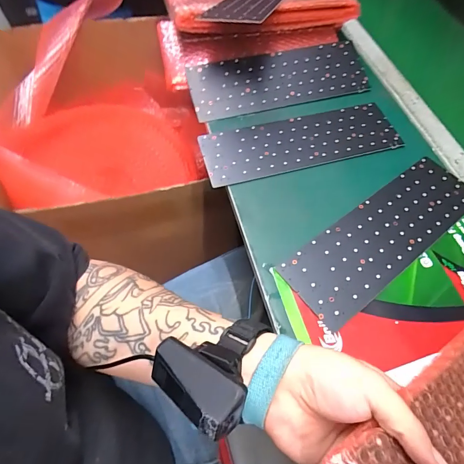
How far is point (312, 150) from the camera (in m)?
0.489
